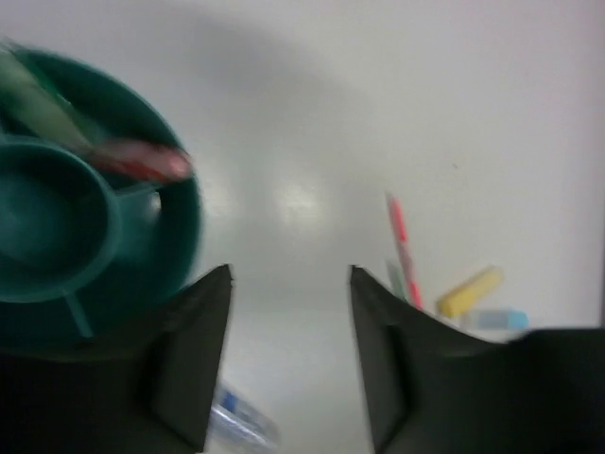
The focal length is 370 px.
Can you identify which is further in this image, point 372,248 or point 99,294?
point 372,248

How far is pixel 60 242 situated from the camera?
0.690 feet

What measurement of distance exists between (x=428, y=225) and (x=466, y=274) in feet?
0.303

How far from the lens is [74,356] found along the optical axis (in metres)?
0.061

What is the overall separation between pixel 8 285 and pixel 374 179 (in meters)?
0.307

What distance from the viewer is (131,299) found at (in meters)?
0.223

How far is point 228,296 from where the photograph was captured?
147 millimetres

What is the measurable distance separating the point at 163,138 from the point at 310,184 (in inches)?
6.56

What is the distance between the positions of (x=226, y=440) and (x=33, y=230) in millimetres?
218

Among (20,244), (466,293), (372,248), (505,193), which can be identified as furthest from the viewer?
(505,193)

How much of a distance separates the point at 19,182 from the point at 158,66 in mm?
130

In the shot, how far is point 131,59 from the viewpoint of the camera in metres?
0.263

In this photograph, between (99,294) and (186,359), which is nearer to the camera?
(186,359)

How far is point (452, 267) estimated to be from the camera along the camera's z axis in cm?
44.1

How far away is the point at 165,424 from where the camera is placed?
0.268ft

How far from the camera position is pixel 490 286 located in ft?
1.571

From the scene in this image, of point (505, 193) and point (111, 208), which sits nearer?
point (111, 208)

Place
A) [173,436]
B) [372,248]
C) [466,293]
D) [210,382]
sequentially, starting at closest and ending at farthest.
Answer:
[173,436], [210,382], [372,248], [466,293]

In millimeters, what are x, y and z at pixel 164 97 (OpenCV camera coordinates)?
(-105, -97, 275)

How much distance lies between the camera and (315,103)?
341 mm

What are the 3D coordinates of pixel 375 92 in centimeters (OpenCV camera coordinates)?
(7.1, -13.8, 37.6)

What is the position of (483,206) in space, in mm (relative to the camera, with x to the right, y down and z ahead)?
(226, -27, 468)

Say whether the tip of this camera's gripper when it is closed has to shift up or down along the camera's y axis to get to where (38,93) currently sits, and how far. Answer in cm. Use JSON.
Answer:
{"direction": "up", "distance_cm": 7.8}

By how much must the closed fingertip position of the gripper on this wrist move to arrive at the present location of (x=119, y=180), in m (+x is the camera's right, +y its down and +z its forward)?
(-0.091, -0.043, 0.044)

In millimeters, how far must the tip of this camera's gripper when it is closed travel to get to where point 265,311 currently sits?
181

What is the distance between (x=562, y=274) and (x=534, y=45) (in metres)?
0.346

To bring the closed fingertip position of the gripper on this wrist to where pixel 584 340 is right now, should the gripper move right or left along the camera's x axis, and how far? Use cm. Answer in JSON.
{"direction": "right", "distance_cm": 3.2}
